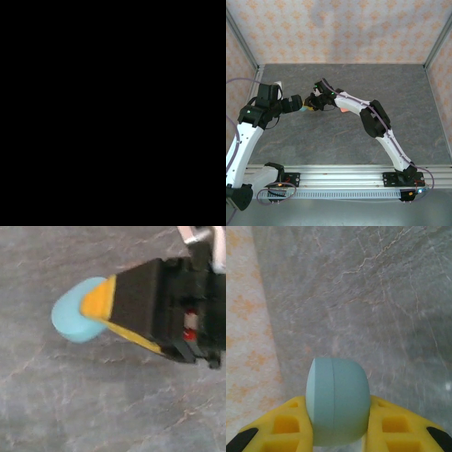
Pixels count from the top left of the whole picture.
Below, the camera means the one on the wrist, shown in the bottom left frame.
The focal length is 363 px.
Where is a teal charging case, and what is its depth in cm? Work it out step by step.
Pixel: (73, 319)
Opposite edges: (77, 284), (79, 343)
Size in pixels = √((79 − 77)² + (343 − 284)²) = 59 px
Real size ≈ 5.0 cm
Distance = focal length × real size ÷ size in pixels = 363 × 5.0 ÷ 59 = 30.8 cm
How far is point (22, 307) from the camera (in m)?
0.350
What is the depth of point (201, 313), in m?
0.229
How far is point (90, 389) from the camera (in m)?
0.347
